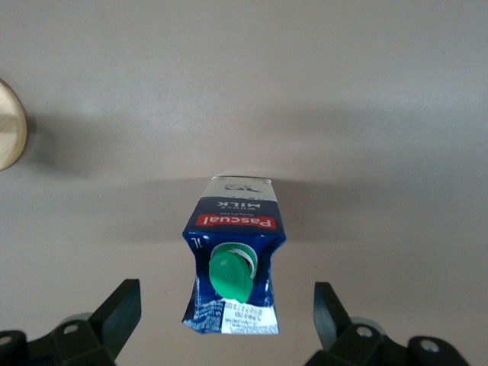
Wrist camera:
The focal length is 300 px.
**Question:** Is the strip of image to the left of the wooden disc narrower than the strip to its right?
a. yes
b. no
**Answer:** a

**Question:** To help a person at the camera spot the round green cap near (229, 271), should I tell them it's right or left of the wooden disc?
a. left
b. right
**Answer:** b

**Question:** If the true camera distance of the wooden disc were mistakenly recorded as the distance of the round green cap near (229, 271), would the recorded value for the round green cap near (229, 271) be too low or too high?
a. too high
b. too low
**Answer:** a

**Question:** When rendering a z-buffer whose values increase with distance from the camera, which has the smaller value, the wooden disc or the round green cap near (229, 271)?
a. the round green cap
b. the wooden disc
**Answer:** a

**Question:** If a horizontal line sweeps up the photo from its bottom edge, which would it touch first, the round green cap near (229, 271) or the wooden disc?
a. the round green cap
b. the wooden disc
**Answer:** a

